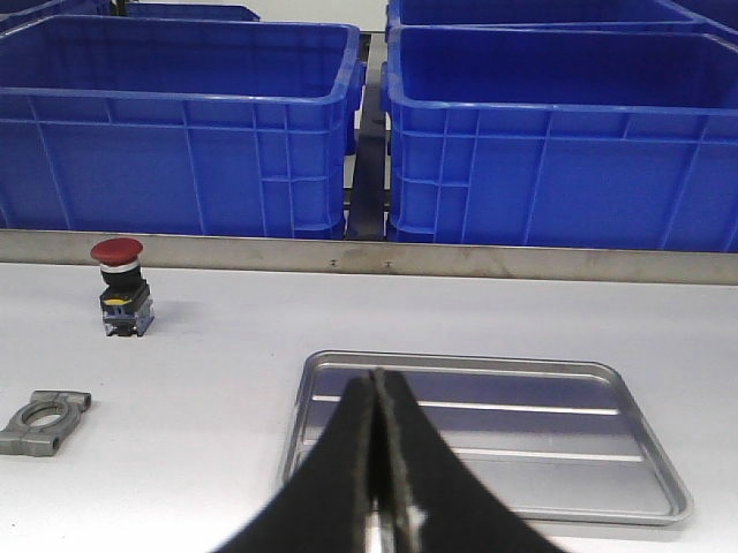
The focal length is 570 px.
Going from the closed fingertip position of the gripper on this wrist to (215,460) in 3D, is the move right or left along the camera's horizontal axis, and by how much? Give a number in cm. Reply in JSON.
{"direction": "left", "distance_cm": 9.7}

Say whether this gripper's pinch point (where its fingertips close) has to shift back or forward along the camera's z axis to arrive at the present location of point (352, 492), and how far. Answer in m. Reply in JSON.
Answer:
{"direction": "back", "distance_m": 0.043}

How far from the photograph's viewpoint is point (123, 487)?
0.335m

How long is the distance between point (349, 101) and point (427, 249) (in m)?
0.167

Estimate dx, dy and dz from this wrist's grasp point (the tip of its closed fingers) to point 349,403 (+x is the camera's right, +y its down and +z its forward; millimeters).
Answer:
(-6, -7, -18)

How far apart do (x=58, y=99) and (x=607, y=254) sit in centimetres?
54.4

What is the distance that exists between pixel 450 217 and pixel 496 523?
0.518 metres

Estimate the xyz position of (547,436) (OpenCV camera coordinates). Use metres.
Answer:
(0.121, 0.115, 0.379)

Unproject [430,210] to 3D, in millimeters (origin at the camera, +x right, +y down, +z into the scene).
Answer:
(66, -54, 571)

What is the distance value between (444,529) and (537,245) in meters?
0.553

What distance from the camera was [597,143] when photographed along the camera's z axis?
0.521 metres

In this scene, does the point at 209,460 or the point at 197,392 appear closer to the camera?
the point at 209,460

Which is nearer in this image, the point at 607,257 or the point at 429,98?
the point at 607,257

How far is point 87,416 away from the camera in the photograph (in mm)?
390

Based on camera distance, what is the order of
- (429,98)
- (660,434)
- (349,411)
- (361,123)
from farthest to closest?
1. (361,123)
2. (429,98)
3. (660,434)
4. (349,411)

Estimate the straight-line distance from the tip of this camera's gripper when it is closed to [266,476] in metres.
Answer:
0.257

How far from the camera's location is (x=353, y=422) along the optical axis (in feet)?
0.302

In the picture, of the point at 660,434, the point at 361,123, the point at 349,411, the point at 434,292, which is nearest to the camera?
the point at 349,411

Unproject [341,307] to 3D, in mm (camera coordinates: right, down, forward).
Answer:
(-22, 41, 531)

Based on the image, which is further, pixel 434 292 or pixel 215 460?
pixel 434 292

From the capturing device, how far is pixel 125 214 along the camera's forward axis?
0.588 meters

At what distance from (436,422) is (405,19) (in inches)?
33.03

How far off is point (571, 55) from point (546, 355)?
48.8 cm

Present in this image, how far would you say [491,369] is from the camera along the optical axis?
0.444 meters

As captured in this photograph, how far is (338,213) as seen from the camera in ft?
1.955

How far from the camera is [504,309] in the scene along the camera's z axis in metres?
0.534

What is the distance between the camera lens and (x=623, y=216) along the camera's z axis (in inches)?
22.24
